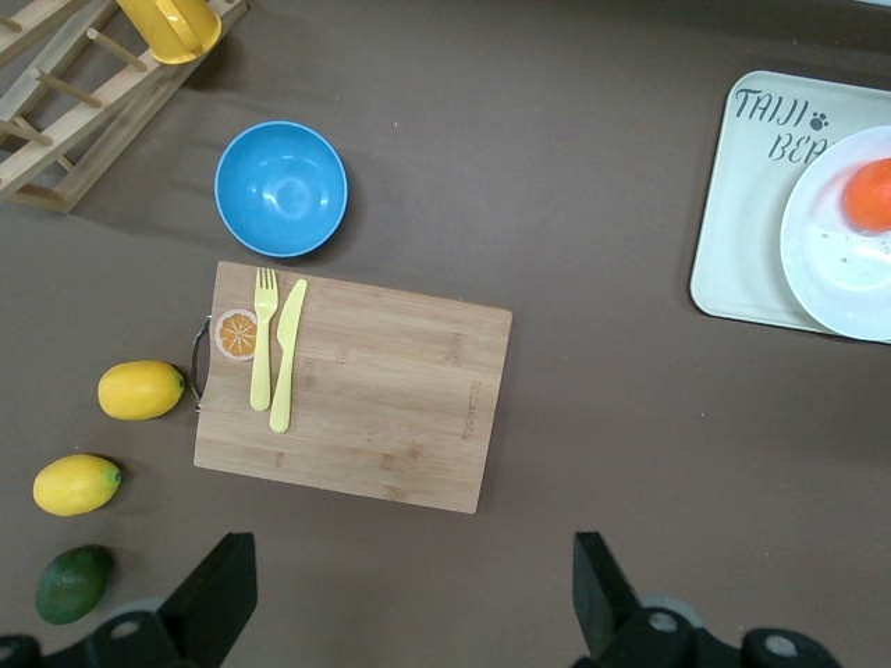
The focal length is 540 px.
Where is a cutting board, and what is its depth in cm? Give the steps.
Position in the image: (397, 369)
Edges: (209, 363), (494, 413)
Span in the image = sqrt((494 - 209)**2 + (413 - 363)**2) = 289 px
Actual span ~ 32.5 cm
Distance from the camera = focal length * actual span / span in the image = 540 * 32.5 / 289 = 60.7 cm
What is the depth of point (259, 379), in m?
0.60
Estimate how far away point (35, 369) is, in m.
0.62
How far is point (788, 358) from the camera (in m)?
0.61
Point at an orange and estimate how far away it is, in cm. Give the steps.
Position in the image: (868, 191)
Edges: (866, 164), (866, 230)
Span in the image = 230 - 164 = 66 px
Actual span ~ 6.8 cm
Distance from the camera = focal length * actual span / span in the image = 540 * 6.8 / 66 = 55.6 cm
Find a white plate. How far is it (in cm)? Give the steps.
Position in the image: (837, 265)
Edges: (836, 144), (836, 331)
Span in the image = 331 - 144 = 187 px
Actual span ~ 20.6 cm
Distance from the camera = focal length * actual span / span in the image = 540 * 20.6 / 187 = 59.5 cm
